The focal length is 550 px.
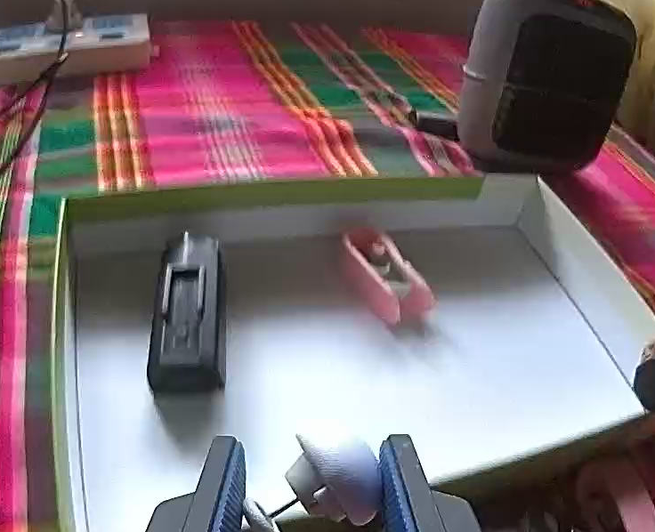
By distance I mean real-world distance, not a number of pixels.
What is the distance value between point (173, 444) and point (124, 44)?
1.051 ft

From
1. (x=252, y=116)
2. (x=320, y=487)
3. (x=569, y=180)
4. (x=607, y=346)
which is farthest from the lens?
(x=569, y=180)

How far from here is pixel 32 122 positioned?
313 millimetres

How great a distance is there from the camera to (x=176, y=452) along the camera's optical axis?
0.560 feet

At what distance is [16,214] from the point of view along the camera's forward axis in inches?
9.60

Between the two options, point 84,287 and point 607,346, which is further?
point 607,346

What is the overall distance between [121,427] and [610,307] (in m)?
0.223

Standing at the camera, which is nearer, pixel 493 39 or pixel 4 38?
pixel 493 39

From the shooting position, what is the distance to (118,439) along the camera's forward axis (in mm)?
169

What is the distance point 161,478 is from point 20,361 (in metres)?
0.076

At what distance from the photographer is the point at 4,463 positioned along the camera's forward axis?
0.504ft

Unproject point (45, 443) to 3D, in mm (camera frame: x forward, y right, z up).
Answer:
(163, -97, -59)

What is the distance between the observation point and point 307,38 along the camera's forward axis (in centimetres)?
50.2

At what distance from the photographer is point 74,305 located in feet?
0.671

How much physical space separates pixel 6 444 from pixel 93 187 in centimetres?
15.2

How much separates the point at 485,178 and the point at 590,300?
8.2cm

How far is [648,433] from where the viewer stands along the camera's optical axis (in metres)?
0.199

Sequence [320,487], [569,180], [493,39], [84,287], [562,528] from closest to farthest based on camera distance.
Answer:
[320,487] → [562,528] → [84,287] → [493,39] → [569,180]

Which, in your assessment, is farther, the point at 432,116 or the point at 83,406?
the point at 432,116

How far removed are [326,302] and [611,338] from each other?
141 mm

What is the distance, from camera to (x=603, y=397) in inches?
8.80

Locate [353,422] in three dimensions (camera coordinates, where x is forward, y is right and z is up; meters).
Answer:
(0.194, 0.010, -0.056)

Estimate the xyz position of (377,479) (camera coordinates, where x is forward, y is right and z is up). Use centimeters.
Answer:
(10.9, 1.1, -4.4)
